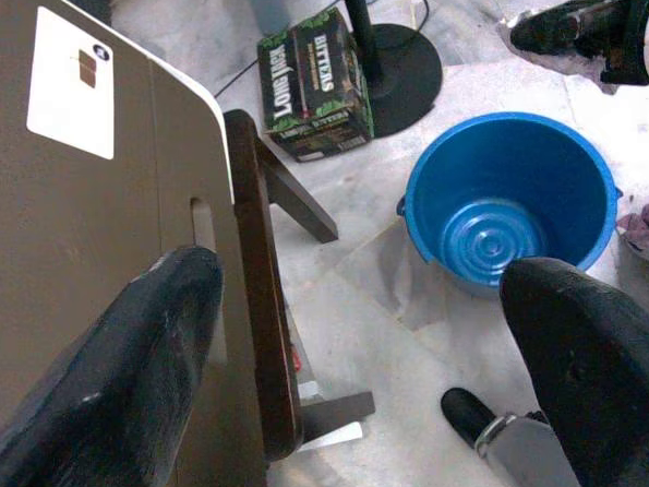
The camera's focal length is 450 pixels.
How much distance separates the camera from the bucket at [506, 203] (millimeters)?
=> 797 millimeters
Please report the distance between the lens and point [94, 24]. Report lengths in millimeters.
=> 309 millimeters
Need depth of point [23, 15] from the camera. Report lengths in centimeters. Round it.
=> 27 centimeters
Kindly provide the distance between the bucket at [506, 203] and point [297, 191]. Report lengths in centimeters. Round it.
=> 39 centimeters
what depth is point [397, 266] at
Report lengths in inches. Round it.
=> 33 inches
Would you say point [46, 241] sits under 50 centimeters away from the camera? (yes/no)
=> Yes
